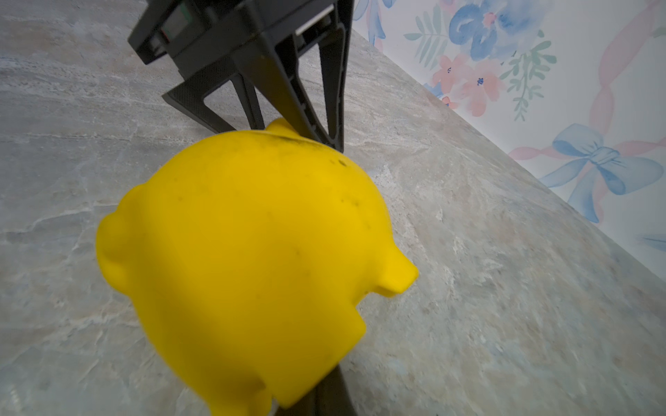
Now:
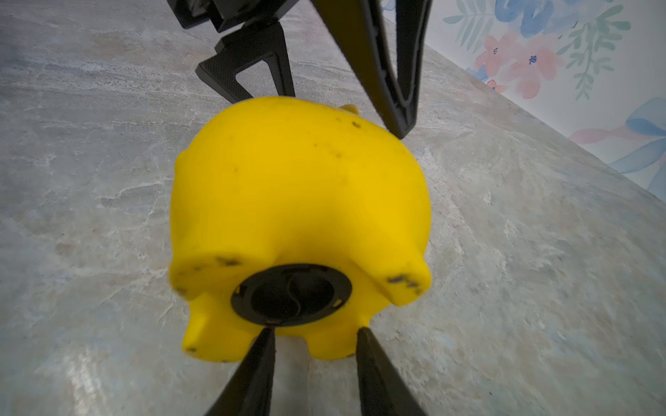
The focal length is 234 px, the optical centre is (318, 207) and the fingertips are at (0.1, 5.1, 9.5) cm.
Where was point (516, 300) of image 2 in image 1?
[462, 317]
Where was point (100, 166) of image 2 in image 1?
[8, 191]
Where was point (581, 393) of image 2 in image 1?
[514, 403]
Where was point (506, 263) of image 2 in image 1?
[454, 280]
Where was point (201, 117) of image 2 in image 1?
[144, 130]
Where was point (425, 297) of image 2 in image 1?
[379, 323]
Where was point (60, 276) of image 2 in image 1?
out of view
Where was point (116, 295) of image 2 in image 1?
[21, 357]
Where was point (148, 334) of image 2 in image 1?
[64, 403]
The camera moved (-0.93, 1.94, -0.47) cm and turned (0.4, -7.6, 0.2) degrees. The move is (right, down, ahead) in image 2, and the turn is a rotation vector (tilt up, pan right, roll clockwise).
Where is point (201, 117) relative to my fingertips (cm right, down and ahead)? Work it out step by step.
Match in image 1: (144, 130)
Lens distortion: small, but non-square pixels can throw off triangulation
Estimated depth: about 21.5 cm
Right of the camera: about -10.8 cm
Down from the camera: about -7.7 cm
Offset = (right, down, depth) - fingertips = (-10.8, -7.7, 21.5) - (0.1, 5.1, 9.5) = (-10.9, -12.8, 12.0) cm
Between the fingers? no
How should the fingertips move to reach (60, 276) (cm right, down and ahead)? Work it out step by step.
Match in image 1: out of view, so can't triangulate
Estimated depth: about 12.1 cm
Right of the camera: about -13.4 cm
Down from the camera: about 3.4 cm
Offset = (right, down, depth) - fingertips = (-13.4, 3.4, 12.1) - (0.1, 5.1, 9.5) = (-13.5, -1.7, 2.6) cm
Between the fingers? no
